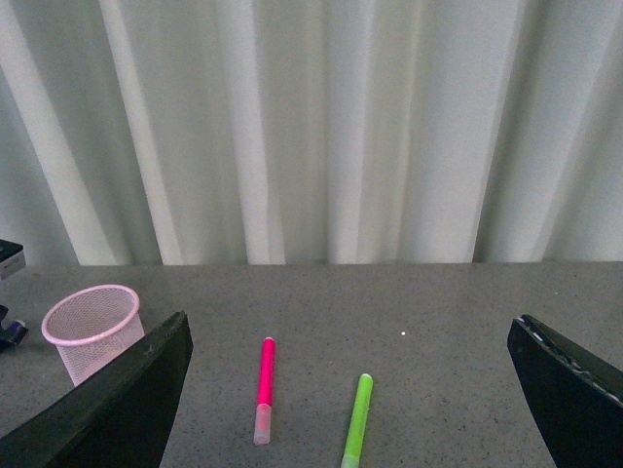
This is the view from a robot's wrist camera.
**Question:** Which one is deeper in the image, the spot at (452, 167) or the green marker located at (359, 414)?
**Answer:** The spot at (452, 167) lies farther out.

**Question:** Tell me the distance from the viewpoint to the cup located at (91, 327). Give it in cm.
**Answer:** Looks like 42 centimetres.

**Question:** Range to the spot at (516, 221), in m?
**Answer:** Close to 0.62 metres.

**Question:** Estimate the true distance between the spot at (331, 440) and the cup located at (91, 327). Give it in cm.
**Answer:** They're about 28 centimetres apart.

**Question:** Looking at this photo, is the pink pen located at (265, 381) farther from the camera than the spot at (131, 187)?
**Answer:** no

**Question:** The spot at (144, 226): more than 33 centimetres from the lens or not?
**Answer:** yes

